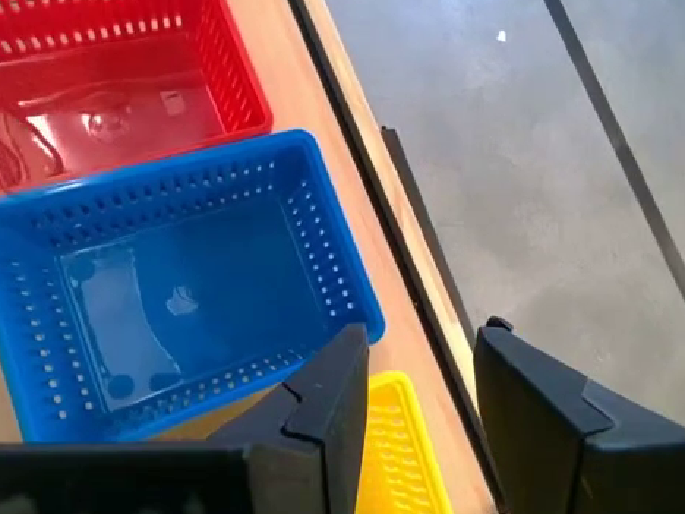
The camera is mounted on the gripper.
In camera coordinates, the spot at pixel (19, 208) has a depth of 0.22 meters.
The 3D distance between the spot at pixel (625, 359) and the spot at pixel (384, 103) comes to 1.06 meters.
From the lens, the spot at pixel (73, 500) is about 0.04 meters away.
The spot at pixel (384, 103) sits 1.37 meters from the camera.
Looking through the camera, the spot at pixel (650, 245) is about 1.51 meters away.
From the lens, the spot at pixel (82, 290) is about 0.27 meters away.
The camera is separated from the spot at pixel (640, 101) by 1.64 meters.
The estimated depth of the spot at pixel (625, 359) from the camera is 1.39 meters.
